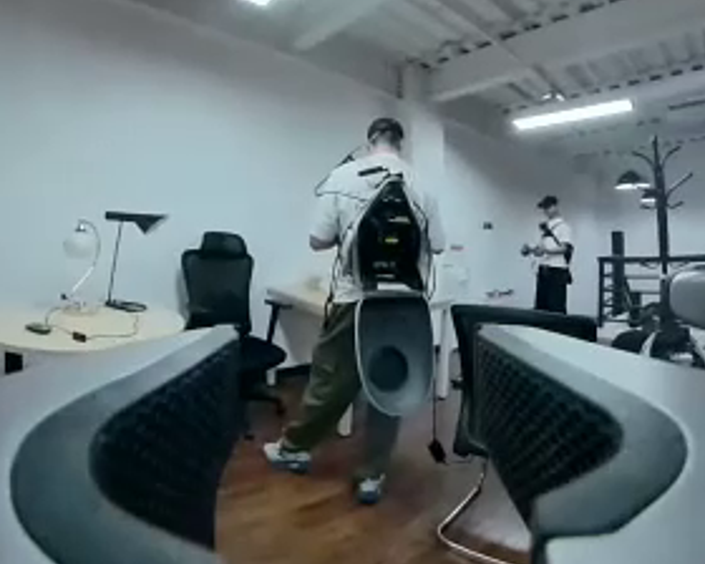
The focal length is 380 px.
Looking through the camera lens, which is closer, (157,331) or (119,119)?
(157,331)

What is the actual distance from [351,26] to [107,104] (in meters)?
2.059

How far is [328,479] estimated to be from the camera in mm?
1860

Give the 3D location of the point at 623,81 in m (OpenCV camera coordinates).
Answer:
(3.108, -2.015, 3.308)

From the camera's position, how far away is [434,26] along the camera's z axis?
2.607m

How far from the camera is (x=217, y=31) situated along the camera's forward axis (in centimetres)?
216.2

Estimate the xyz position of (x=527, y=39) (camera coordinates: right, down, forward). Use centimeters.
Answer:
(151.8, -193.9, 255.3)

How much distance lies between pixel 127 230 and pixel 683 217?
19.309 feet

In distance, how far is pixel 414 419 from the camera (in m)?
2.558

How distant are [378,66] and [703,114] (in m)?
3.828

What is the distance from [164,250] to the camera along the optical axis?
2.331m

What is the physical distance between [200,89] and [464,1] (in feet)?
6.785

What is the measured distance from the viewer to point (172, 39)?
6.556 feet

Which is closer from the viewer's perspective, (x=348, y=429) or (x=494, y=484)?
(x=494, y=484)

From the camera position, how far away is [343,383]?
5.539 ft

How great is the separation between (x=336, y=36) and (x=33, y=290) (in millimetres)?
2973

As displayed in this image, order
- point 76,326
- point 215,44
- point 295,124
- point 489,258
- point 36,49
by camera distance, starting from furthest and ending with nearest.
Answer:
point 489,258 → point 295,124 → point 215,44 → point 36,49 → point 76,326

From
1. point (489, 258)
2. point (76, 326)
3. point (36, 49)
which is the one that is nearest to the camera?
point (76, 326)

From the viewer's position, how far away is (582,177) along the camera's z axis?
487.7 centimetres

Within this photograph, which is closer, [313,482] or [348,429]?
[313,482]

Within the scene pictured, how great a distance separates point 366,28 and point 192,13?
1.492m

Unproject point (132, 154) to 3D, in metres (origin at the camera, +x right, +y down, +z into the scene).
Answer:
(-1.371, -0.704, 2.056)

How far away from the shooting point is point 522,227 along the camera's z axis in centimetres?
542.5
